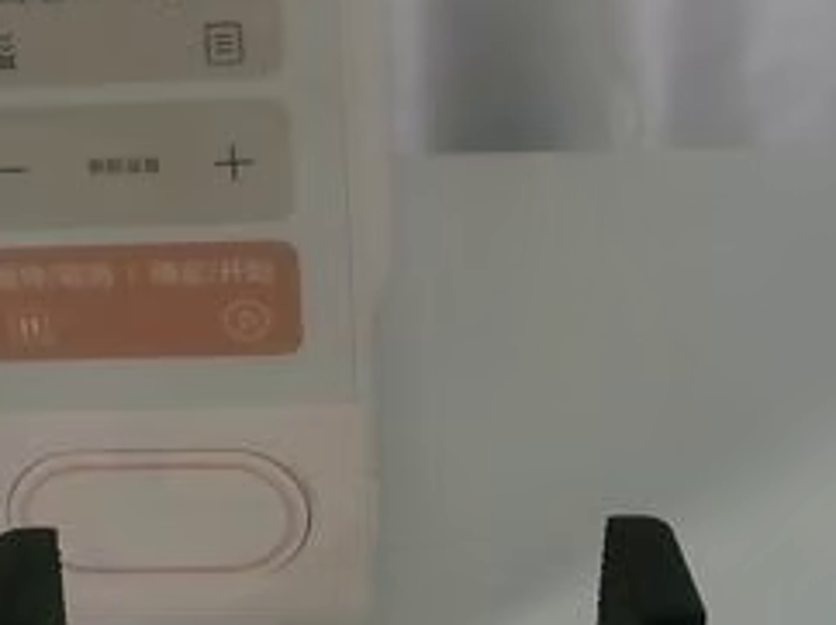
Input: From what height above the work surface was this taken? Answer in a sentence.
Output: It's 8.4in up.
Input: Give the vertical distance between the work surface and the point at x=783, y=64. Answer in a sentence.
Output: Its height is 0.0in.
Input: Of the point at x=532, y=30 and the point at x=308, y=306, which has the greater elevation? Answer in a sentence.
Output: The point at x=308, y=306 is higher.
